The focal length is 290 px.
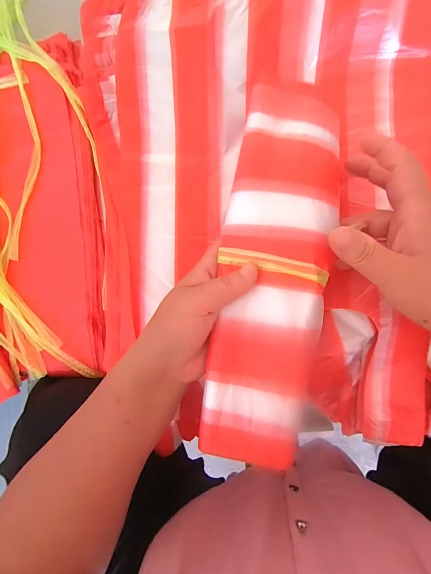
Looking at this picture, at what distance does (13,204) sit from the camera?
0.393 m

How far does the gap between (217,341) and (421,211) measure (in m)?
0.168

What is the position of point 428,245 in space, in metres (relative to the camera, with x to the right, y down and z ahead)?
(0.138, -0.027, 0.185)

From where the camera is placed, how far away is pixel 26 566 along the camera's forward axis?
235mm

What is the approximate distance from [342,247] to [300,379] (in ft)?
0.345

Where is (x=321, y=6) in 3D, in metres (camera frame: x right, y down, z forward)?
(0.096, -0.254, 0.259)

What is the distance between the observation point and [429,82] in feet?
0.906

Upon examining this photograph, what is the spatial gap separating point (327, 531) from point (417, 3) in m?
0.487

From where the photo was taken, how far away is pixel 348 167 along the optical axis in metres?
0.254

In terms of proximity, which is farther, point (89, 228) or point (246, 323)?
point (89, 228)

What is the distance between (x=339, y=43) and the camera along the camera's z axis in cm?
27.1

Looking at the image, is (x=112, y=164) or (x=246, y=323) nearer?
(x=246, y=323)

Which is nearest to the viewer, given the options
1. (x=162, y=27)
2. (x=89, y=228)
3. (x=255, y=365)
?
(x=255, y=365)

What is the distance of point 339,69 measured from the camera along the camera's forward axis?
0.280 metres

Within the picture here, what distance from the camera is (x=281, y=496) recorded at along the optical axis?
320 mm

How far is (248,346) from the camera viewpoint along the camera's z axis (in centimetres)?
22.8

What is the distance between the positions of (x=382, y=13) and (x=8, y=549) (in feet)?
1.834

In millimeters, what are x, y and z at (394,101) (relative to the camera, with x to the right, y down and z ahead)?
(176, -183, 283)

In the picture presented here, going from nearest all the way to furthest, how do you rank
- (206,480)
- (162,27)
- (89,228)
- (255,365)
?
1. (255,365)
2. (162,27)
3. (89,228)
4. (206,480)

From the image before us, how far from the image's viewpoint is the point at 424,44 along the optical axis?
0.269m

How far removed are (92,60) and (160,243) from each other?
0.659 ft

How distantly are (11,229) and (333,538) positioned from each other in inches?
19.76

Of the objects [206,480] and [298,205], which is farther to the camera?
[206,480]
